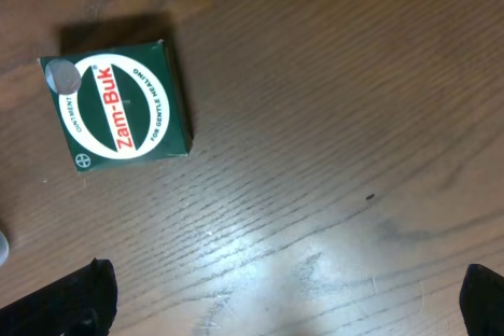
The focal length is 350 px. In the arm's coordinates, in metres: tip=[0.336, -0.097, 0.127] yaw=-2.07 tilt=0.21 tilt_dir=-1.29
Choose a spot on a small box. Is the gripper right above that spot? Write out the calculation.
Small box: pixel (122, 115)
Spot straight below the gripper: (256, 155)
Error right in the image ≈ -0.072 m
Error up in the image ≈ 0.031 m
Image right, in the arm's axes = (cos(yaw), sin(yaw)) = (cos(-2.07), sin(-2.07)) = (-0.479, -0.878)
Image up, in the arm's axes = (-sin(yaw), cos(yaw)) = (0.878, -0.479)
Move = error right × image right + error up × image up = -0.072 × (-0.479, -0.878) + 0.031 × (0.878, -0.479) = (0.062, 0.048) m
Target = tip + move = (0.336, -0.097) + (0.062, 0.048) = (0.398, -0.049) m
Length of the move = √(0.062² + 0.048²) = 0.078 m
Lined up (within 0.02 m)? 0.078 ≥ 0.02, so no
